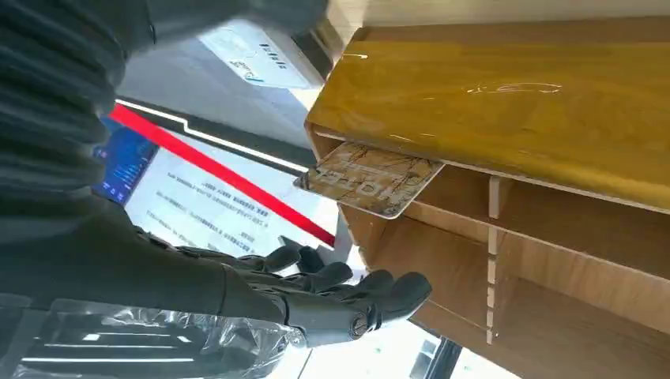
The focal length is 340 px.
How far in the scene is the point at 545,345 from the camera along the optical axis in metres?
0.213

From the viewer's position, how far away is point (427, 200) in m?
0.163

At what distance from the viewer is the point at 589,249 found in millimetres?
123

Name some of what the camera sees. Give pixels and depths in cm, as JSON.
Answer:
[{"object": "card", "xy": [370, 178], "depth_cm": 14.2}]

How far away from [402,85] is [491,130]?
0.051m

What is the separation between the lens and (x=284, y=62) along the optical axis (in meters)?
0.216

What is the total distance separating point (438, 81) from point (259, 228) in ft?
10.972

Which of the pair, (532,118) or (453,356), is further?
(453,356)

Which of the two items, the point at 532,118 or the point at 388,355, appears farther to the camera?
the point at 388,355

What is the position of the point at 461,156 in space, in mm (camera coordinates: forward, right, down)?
(132, 49, -14)

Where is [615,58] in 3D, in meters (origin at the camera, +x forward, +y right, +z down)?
(0.117, 0.096, -0.046)

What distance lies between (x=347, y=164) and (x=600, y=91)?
9.6 cm

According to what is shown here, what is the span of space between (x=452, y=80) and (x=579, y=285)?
154 mm

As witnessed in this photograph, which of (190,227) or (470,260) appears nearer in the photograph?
(470,260)

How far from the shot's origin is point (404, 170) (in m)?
0.141

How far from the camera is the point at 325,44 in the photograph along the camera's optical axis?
22.5 centimetres

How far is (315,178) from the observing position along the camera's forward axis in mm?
150

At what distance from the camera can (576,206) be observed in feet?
0.442
